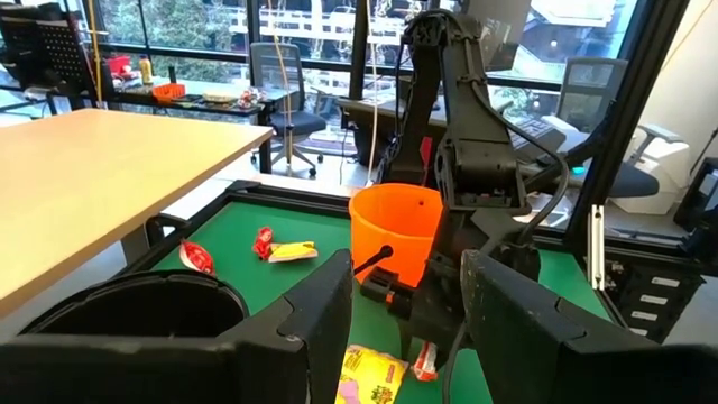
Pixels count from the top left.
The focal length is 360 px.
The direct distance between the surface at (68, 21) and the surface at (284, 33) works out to 5.8 feet.
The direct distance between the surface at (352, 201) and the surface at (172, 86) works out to 6.5 feet.
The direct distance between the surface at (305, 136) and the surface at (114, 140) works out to 6.6 feet.
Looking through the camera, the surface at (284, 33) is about 10.6 feet away.
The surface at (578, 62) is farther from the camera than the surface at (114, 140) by 5.0 feet.
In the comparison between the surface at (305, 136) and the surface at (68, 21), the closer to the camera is the surface at (68, 21).
